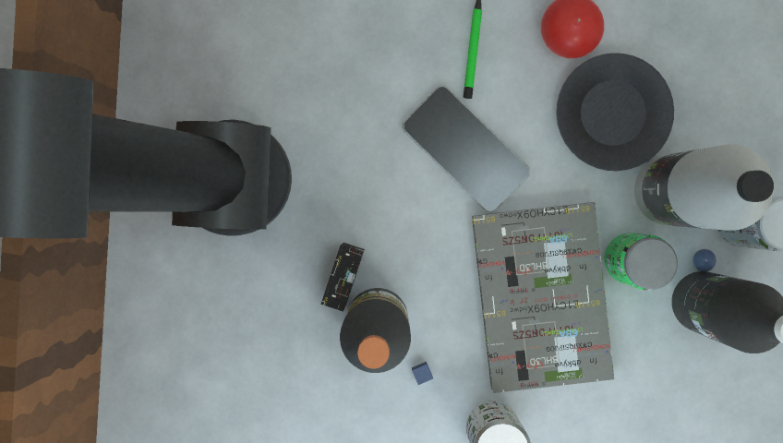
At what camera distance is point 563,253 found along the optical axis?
1.27 m

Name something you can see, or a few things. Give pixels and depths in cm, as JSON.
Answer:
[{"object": "book", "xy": [543, 297], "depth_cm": 126.6}, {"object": "bottle", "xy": [705, 188], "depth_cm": 103.5}]

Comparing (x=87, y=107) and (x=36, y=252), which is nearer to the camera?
(x=87, y=107)

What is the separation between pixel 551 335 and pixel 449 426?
0.17 m

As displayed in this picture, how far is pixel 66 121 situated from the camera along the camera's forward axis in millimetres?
740

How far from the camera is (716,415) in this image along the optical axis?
1.29m

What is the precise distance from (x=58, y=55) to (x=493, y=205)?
53.7 cm

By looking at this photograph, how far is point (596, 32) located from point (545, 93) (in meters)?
0.10

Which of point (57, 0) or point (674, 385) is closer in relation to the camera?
point (57, 0)

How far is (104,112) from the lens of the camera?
123.9 cm

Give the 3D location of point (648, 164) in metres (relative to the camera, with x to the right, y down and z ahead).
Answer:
(0.315, -0.069, 1.270)

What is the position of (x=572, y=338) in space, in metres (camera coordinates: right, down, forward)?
(0.222, 0.143, 1.267)

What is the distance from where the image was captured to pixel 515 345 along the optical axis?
49.90 inches

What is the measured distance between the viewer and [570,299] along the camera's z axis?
1.27 metres

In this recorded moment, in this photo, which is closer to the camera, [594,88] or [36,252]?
[36,252]

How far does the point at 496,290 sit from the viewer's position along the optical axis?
1.27 m

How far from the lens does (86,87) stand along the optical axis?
0.76 meters

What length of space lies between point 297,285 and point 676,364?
0.48 meters
